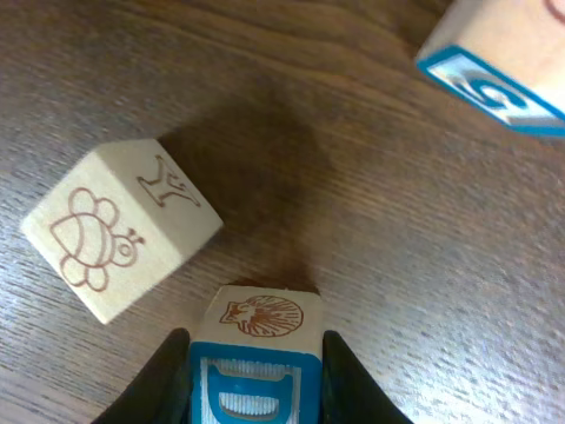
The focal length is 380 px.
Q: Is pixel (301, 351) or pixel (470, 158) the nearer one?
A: Measured from the camera, the closer of pixel (301, 351) and pixel (470, 158) is pixel (301, 351).
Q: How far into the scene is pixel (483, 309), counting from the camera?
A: In camera coordinates, pixel (483, 309) has a depth of 10.8 cm.
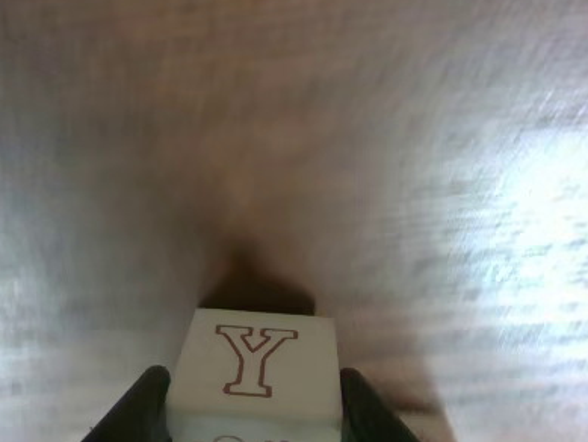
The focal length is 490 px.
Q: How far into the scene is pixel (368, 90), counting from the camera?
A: In camera coordinates, pixel (368, 90) has a depth of 8.7 cm.
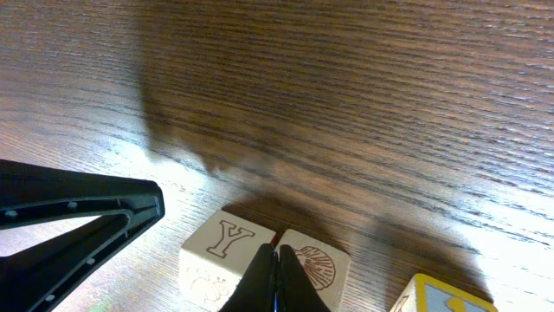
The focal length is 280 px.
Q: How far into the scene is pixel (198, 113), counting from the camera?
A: In camera coordinates, pixel (198, 113) has a depth of 12.1 cm.
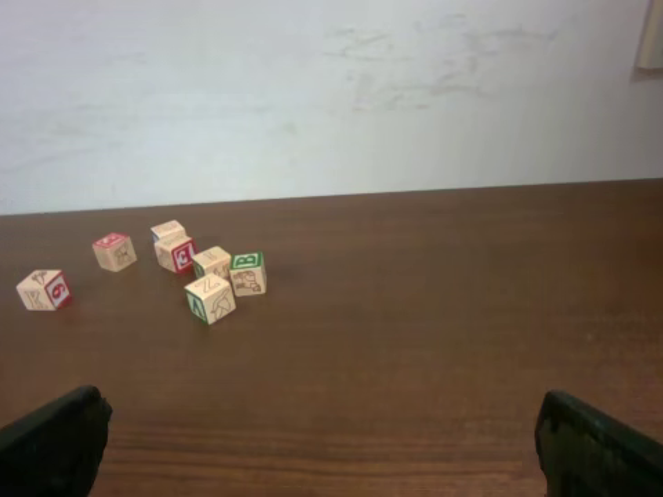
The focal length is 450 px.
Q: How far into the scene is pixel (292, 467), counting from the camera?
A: In camera coordinates, pixel (292, 467) has a depth of 26.9 cm.
